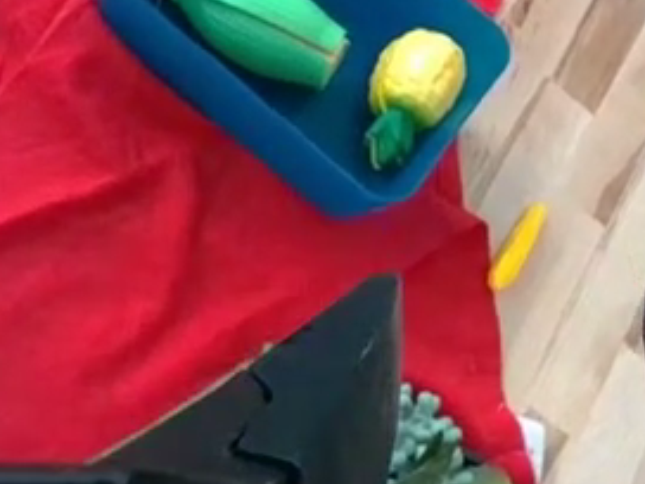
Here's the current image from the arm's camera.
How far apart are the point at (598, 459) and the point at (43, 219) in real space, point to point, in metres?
0.328 metres.
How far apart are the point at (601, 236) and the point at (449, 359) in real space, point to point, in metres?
0.141 metres.
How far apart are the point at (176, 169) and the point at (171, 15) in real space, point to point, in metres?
0.083 metres.
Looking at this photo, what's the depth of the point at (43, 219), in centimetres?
38.5 centimetres.
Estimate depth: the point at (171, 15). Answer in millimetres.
415 millimetres.
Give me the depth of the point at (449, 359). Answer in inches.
16.5 inches.
